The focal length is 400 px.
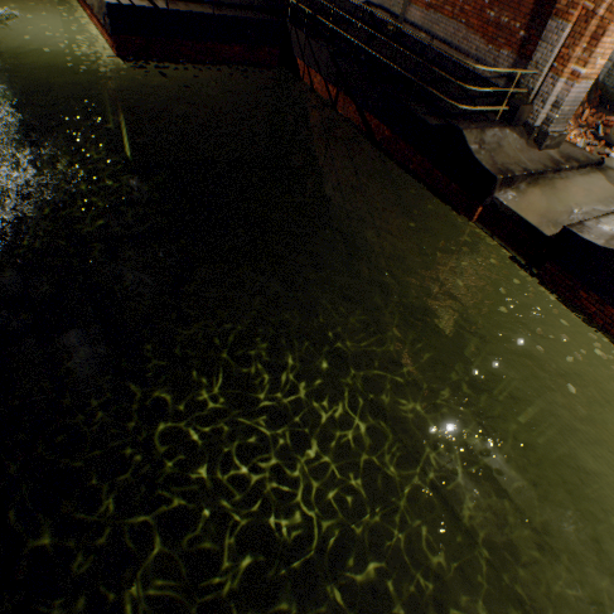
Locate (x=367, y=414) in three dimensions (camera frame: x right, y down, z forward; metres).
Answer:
(1.50, 2.61, 9.56)

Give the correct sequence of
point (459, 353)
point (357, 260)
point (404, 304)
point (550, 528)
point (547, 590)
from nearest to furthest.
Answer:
point (547, 590)
point (550, 528)
point (459, 353)
point (404, 304)
point (357, 260)

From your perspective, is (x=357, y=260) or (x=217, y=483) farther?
(x=357, y=260)

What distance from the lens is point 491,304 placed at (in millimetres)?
9099

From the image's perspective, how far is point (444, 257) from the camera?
975 cm

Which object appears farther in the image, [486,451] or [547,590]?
[486,451]

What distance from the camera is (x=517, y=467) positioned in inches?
337

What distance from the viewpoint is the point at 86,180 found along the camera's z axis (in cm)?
1388

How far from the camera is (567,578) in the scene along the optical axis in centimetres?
729

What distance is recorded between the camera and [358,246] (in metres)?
12.7

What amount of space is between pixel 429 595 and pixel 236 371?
6207 millimetres

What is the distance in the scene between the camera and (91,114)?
53.0ft

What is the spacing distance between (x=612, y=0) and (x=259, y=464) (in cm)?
1146

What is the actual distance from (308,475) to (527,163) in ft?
27.4

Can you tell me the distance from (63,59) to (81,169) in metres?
8.46

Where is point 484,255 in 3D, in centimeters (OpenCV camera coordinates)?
(406, -115, 894)

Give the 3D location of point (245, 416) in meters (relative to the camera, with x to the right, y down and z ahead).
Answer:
(-1.38, 2.53, 9.24)

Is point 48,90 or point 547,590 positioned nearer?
point 547,590

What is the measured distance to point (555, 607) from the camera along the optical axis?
23.0 feet

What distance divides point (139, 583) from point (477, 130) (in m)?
10.6

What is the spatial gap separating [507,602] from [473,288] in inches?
255

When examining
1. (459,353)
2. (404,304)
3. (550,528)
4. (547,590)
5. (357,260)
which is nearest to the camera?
(547,590)

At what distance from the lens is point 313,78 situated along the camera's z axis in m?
12.6
